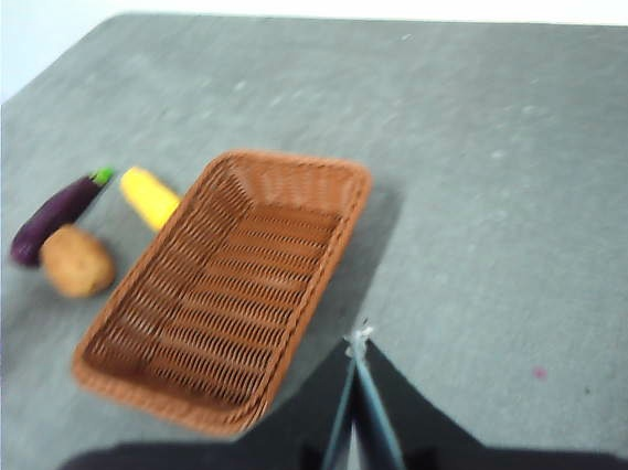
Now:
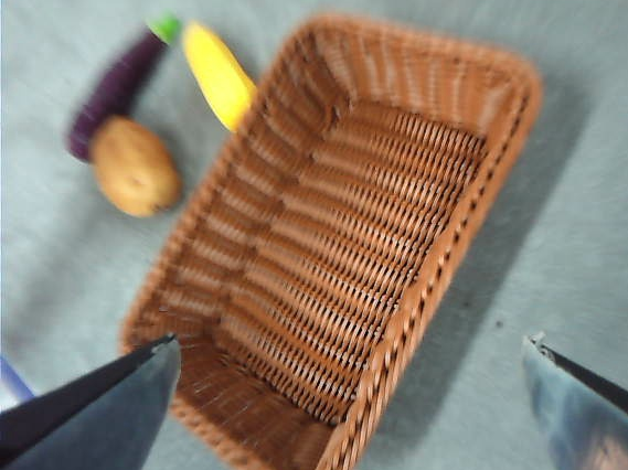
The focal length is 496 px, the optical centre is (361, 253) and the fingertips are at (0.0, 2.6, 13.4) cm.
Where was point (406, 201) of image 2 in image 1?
[292, 256]
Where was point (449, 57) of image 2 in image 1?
[317, 165]
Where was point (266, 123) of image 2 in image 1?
[192, 215]
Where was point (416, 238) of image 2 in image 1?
[300, 276]
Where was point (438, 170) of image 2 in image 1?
[312, 236]
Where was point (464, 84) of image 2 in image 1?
[327, 181]
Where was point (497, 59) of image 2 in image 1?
[346, 163]
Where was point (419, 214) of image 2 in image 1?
[301, 262]
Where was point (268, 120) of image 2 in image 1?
[194, 213]
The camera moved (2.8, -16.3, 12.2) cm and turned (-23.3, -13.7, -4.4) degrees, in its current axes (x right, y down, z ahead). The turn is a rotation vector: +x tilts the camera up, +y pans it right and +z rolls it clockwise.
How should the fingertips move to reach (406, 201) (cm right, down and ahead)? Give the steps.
Same point in image 1: (292, 256)
Lens distortion: small
Without the rotation = (292, 256) rotated by (23.3, 13.7, 4.4) degrees = (420, 41)
Parallax in y = 41 - 201 = -160 px
Pixels from centre = 41 - 253 = -212 px
Depth = (focal length * move down - pixels from centre * move ahead) / parallax = (496 * (-16.3) - (-212) * 12.2) / (-160) = (-8084.8 - (-2586.4)) / (-160) = -5498.4 / (-160) = 34.4 cm
Right of the camera = (x - centre x) * depth / focal length = (406 - 361) * 34.4 / 496 = 3.1 cm
Down from the camera = (y - centre y) * depth / focal length = (201 - 253) * 34.4 / 496 = -3.6 cm
Offset = (right, down, depth) - fingertips = (3.1, -3.6, 34.4) - (0.0, 2.6, 13.4) = (3.1, -6.2, 21.0) cm
Between the fingers? no
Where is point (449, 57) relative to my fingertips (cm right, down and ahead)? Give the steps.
Same point in image 1: (317, 165)
Lens distortion: small
Without the rotation = (317, 165) rotated by (23.3, 13.7, 4.4) degrees = (458, -76)
Parallax in y = -76 - 57 = -133 px
Pixels from centre = -76 - 253 = -329 px
Depth = (focal length * move down - pixels from centre * move ahead) / parallax = (496 * (-16.3) - (-329) * 12.2) / (-133) = (-8084.8 - (-4013.8)) / (-133) = -4071 / (-133) = 30.6 cm
Right of the camera = (x - centre x) * depth / focal length = (449 - 361) * 30.6 / 496 = 5.4 cm
Down from the camera = (y - centre y) * depth / focal length = (57 - 253) * 30.6 / 496 = -12.1 cm
Offset = (right, down, depth) - fingertips = (5.4, -12.1, 30.6) - (0.0, 2.6, 13.4) = (5.4, -14.7, 17.2) cm
Between the fingers? no
